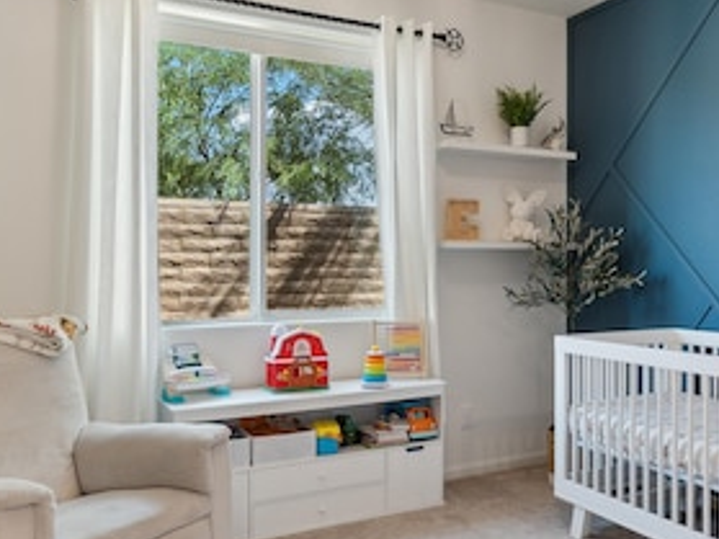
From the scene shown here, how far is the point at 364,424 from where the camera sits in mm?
3589

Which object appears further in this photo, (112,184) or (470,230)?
(470,230)

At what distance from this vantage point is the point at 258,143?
140 inches

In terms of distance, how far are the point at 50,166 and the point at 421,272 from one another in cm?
165

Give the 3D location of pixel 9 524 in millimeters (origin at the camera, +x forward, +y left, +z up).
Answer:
(1853, 800, -595)

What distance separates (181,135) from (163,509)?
175 cm

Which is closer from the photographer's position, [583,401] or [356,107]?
[583,401]

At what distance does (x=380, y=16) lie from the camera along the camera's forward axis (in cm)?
367

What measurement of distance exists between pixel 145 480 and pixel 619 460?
5.43 feet

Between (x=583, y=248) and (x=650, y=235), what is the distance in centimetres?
35

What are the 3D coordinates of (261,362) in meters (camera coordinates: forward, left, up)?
(3.49, 0.43, -0.43)

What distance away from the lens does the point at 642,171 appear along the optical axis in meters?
3.65

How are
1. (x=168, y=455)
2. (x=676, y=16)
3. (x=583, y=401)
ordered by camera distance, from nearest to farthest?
(x=168, y=455) → (x=583, y=401) → (x=676, y=16)

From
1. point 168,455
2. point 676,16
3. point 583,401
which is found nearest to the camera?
point 168,455

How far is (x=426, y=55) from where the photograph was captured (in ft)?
11.9

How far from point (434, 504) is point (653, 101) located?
7.37ft

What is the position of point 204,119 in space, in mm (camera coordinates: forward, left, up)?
(3461, 668, 671)

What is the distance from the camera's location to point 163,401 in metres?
3.15

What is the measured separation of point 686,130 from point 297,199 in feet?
6.25

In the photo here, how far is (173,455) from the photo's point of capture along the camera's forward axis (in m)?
2.42

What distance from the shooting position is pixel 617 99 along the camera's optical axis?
12.5ft

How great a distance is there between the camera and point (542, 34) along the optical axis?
4147 mm

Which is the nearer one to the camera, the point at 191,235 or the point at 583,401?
the point at 583,401
